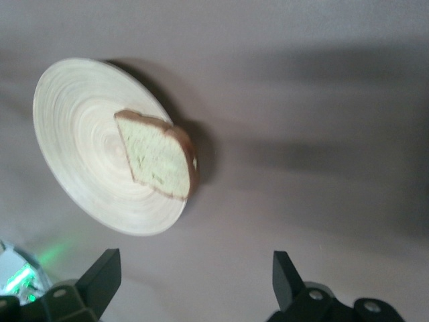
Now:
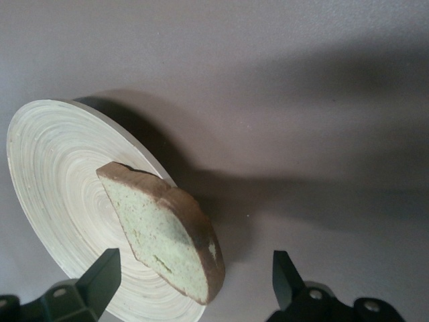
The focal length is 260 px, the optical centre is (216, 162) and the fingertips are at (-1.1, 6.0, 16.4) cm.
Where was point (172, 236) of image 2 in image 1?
[171, 155]
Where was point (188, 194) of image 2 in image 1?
[183, 131]
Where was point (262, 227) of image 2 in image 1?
[226, 162]
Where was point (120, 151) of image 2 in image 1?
[134, 102]
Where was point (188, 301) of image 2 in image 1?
[171, 203]
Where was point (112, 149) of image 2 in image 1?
[128, 99]
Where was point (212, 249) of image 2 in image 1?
[194, 164]
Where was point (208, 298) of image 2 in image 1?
[188, 194]
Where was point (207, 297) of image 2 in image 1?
[188, 193]
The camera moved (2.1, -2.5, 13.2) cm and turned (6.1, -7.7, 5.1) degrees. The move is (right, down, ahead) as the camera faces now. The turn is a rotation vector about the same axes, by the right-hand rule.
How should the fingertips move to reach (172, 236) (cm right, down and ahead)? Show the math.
Same point in image 1: (171, 155)
Lens distortion: small
Corrected for the turn = (171, 155) rotated by (-6.1, 7.7, -5.1) degrees = (207, 185)
Shift in y = 185 - 236 = -51 px
Pixels from centre = 185 - 162 = 23 px
Depth = (focal length * move down - pixels from centre * move ahead) / shift = (260 * (-2.5) - 23 * 13.2) / (-51) = (-650 - 303.6) / (-51) = -953.6 / (-51) = 18.7 cm
Right of the camera = (x - centre x) * depth / focal length = (172 - 216) * 18.7 / 260 = -3.2 cm
Down from the camera = (y - centre y) * depth / focal length = (236 - 162) * 18.7 / 260 = 5.3 cm
Offset = (right, down, depth) - fingertips = (-3.2, 5.3, 18.7) - (-1.1, 6.0, 16.4) = (-2.1, -0.7, 2.3) cm
Between the fingers? no
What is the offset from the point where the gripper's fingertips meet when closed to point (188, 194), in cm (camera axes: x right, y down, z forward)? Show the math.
Same point in image 1: (183, 131)
Lens distortion: small
Corrected for the turn = (183, 131) rotated by (-6.1, 7.7, -5.1) degrees = (217, 160)
Shift in y = 160 - 194 = -34 px
Pixels from centre = 160 - 162 = -2 px
Depth = (focal length * move down - pixels from centre * move ahead) / shift = (260 * (-2.5) - (-2) * 13.2) / (-34) = (-650 - (-26.4)) / (-34) = -623.6 / (-34) = 18.3 cm
Right of the camera = (x - centre x) * depth / focal length = (188 - 216) * 18.3 / 260 = -2.0 cm
Down from the camera = (y - centre y) * depth / focal length = (194 - 162) * 18.3 / 260 = 2.3 cm
Offset = (right, down, depth) - fingertips = (-2.0, 2.3, 18.3) - (-1.1, 6.0, 16.4) = (-0.9, -3.7, 1.9) cm
Between the fingers? no
